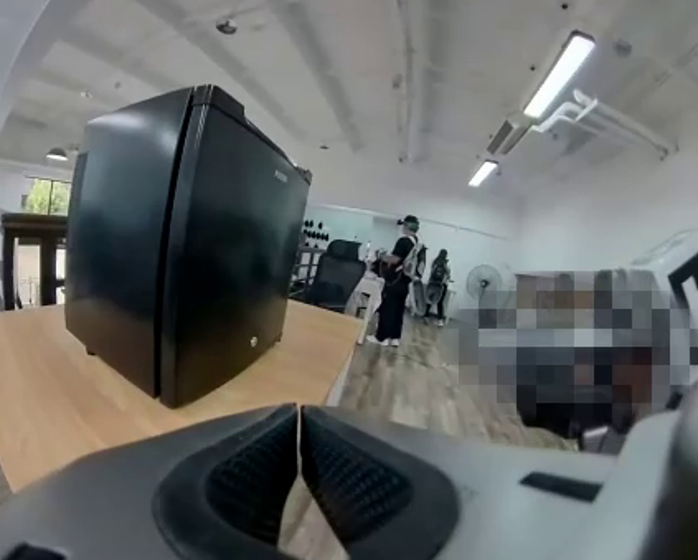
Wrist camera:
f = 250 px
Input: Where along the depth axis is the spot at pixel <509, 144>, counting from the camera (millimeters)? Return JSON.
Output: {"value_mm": 2916}
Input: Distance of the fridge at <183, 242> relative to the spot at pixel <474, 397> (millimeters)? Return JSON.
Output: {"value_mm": 2916}
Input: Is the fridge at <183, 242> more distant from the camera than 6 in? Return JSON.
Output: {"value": true}
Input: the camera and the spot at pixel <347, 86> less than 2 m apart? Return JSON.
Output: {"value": false}
